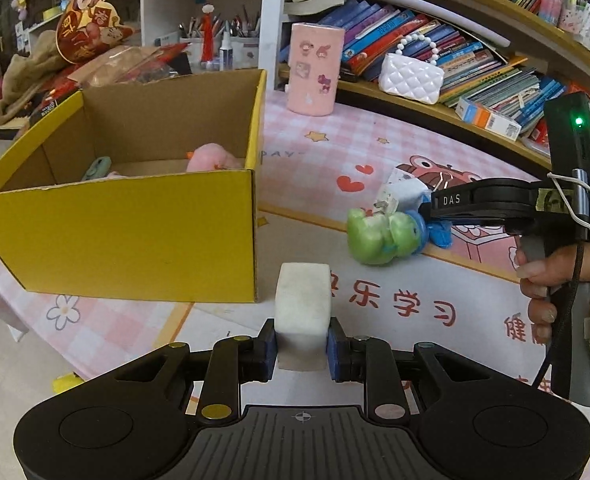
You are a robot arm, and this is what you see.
camera range to the white eraser block seen at 302,301 (cm)	13.8
lens-to-pink plush seen at 212,158 distance (cm)	27.5
farther target (the green frog toy seen at 383,236, the yellow cardboard box seen at 145,234)	green frog toy
straight-line distance the yellow cardboard box seen at 145,234 to the pink plush seen at 212,158 (cm)	13.7
closer to camera (the surface at 416,18 vs the surface at 160,223)	surface at 160,223
3D dist the green frog toy seen at 383,236 to the white eraser block seen at 302,301 (cm)	12.5
Euclidean distance the surface at 160,223 to the surface at 461,353 (cm)	24.2
